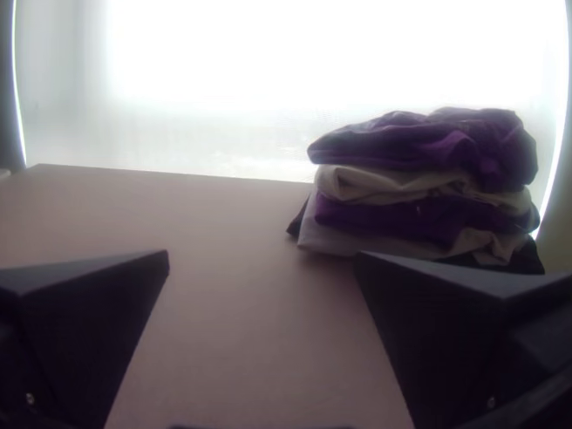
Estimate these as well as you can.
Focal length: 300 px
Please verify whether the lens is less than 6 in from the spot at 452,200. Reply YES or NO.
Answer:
NO.
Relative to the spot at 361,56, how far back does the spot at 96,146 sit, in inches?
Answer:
It's 8.7 in farther away.
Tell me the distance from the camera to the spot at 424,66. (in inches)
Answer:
Roughly 21.0 in.
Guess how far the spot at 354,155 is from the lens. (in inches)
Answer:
Approximately 12.5 in.
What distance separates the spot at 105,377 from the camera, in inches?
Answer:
Its depth is about 2.4 in.
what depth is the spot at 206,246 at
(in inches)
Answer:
It's 14.6 in away.
